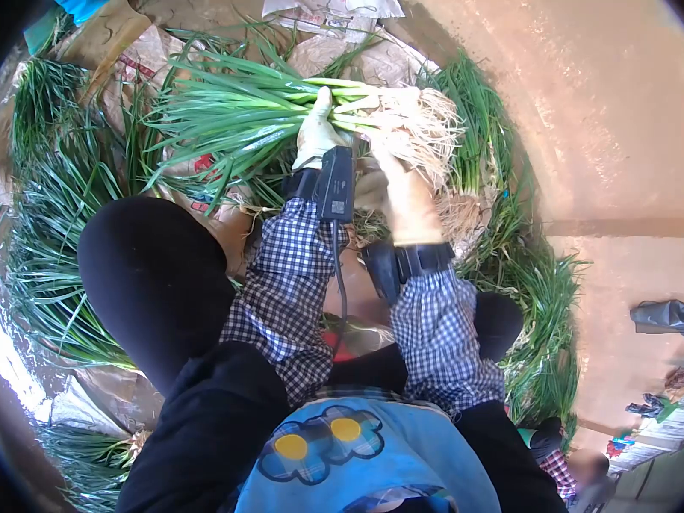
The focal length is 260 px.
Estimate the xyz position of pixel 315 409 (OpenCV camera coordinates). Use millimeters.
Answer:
(-23, 122, 183)

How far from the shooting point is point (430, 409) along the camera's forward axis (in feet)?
0.675

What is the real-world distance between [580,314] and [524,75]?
1898mm

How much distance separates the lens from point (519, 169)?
991mm

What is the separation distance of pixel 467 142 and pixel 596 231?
0.946 metres

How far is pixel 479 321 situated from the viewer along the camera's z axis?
0.426m

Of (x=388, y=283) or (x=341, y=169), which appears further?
(x=388, y=283)

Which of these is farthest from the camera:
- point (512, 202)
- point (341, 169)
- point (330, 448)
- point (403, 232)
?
point (512, 202)

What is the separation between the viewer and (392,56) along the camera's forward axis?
74.5 centimetres

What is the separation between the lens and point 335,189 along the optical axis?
0.233 metres

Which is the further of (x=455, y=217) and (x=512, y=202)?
(x=512, y=202)

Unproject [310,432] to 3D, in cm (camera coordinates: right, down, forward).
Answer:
(-2.4, 12.2, 15.3)

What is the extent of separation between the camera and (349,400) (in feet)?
0.648

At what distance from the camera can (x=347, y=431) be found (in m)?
0.156

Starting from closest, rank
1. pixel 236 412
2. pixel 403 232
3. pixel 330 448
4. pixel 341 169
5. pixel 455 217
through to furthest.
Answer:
1. pixel 330 448
2. pixel 236 412
3. pixel 341 169
4. pixel 403 232
5. pixel 455 217

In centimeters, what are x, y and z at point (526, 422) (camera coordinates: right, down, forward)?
(134.6, 124.7, 129.3)

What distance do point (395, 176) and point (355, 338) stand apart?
0.527 meters

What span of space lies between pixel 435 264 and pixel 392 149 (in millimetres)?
134

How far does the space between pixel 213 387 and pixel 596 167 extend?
4.874 ft

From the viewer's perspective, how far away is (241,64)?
327mm

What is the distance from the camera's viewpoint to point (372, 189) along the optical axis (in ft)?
1.006

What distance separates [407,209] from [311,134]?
0.451 ft
